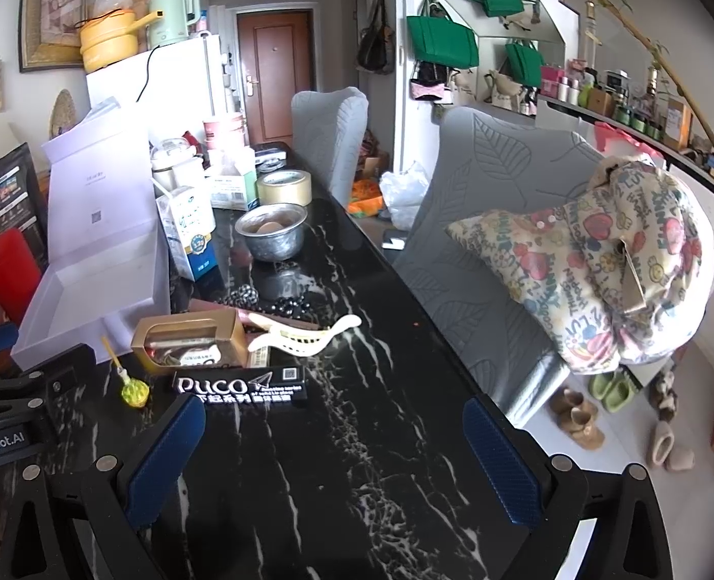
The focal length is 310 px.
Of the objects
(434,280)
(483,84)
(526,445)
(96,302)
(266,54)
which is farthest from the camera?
(266,54)

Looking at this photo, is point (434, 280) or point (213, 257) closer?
point (213, 257)

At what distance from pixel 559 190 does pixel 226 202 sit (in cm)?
57.0

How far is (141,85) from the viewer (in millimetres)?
708

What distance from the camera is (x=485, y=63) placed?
1702 millimetres

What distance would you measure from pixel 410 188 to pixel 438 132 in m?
0.486

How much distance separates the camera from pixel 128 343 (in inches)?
10.88

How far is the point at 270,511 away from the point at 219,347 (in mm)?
135

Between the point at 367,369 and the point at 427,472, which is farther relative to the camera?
the point at 367,369

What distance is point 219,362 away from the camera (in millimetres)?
244

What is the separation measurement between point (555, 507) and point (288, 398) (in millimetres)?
234

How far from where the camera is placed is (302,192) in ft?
1.804

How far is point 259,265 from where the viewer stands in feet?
1.354

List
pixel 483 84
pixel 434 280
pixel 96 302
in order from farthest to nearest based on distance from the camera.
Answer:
pixel 483 84, pixel 434 280, pixel 96 302

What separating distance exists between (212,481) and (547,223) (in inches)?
17.08

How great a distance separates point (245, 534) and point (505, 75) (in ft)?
8.618

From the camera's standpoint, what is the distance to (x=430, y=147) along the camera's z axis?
2.011 m

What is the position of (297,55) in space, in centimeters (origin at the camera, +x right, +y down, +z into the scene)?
(-66.0, -287.6, 300.5)

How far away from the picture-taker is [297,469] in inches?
8.14

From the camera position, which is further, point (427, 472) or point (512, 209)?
point (512, 209)

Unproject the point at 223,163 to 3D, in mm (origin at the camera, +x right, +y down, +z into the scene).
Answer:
(-254, -249, 536)

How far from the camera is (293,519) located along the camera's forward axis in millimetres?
175

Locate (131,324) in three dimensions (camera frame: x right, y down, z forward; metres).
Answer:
(-0.238, 0.034, 0.268)
